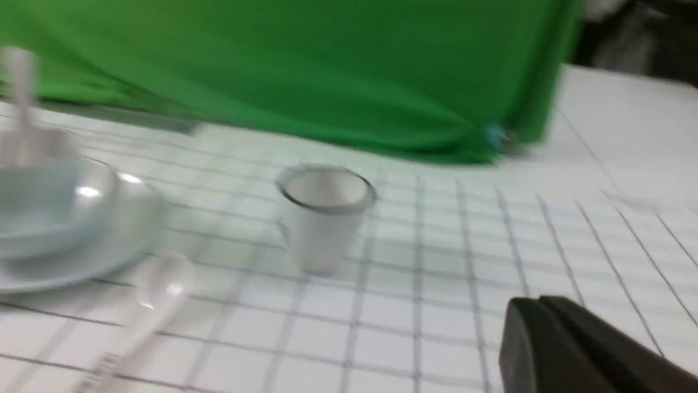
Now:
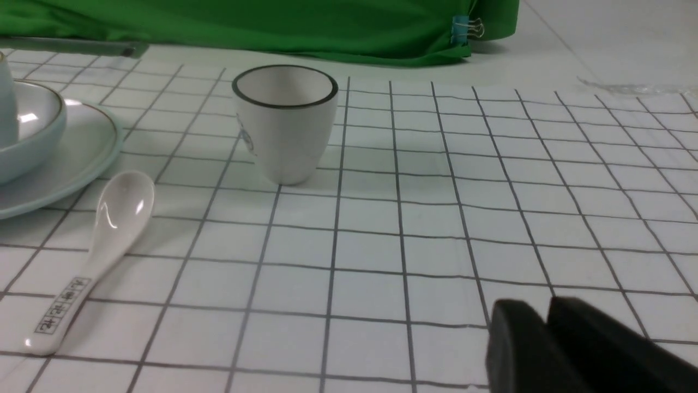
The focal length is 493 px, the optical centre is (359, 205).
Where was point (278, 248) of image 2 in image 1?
[298, 339]
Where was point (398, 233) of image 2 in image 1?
[413, 334]
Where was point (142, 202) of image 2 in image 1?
[177, 284]
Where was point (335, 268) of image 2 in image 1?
[350, 366]
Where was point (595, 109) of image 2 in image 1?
[614, 220]
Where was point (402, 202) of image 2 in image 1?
[421, 302]
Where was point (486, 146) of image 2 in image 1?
[507, 249]
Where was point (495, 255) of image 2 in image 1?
hidden
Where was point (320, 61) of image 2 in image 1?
[354, 152]
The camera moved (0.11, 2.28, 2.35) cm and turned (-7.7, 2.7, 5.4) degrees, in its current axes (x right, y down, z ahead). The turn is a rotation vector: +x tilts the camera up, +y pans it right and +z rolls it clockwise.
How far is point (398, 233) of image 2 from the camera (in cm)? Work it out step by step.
Match in image 1: (413, 334)
Lens distortion: small
Corrected for the turn = (413, 334) rotated by (7.7, -2.7, -5.4) degrees = (397, 261)
Disparity in y = 261 - 233 = 28 px
Pixels from centre = 261 - 205 = 56 px
Depth = (focal length * move down - pixels from centre * move ahead) / disparity = (493 * 2.28 - 56 * 2.35) / 28 = (1124.04 - 131.6) / 28 = 992.44 / 28 = 35.4 cm
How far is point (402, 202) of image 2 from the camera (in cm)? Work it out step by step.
Match in image 1: (421, 302)
Lens distortion: small
Corrected for the turn = (421, 302) rotated by (7.7, -2.7, -5.4) degrees = (402, 229)
Disparity in y = 229 - 202 = 27 px
Pixels from centre = 229 - 205 = 24 px
Depth = (focal length * move down - pixels from centre * move ahead) / disparity = (493 * 2.28 - 24 * 2.35) / 27 = (1124.04 - 56.4) / 27 = 1067.64 / 27 = 39.5 cm
